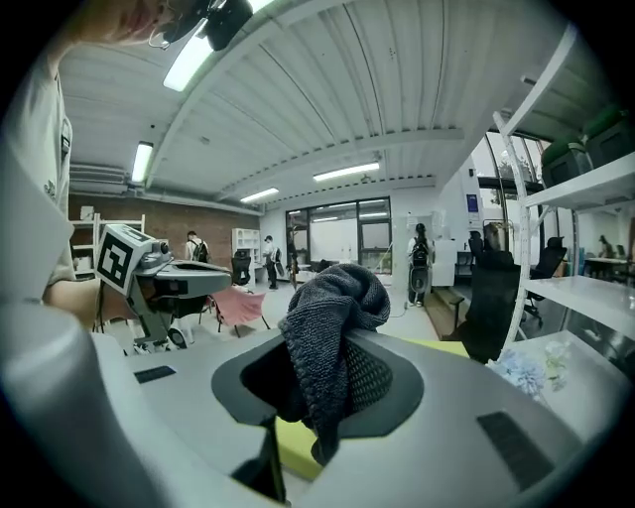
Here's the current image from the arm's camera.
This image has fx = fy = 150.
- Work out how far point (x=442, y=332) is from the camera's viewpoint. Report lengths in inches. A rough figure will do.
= 59
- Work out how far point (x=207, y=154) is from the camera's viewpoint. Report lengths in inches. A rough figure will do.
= 79
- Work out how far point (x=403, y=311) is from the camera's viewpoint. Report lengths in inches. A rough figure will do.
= 99
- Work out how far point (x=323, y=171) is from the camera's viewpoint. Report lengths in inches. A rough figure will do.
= 125
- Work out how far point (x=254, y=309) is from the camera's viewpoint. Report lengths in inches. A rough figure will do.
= 76
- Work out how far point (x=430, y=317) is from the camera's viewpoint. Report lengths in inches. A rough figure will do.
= 81
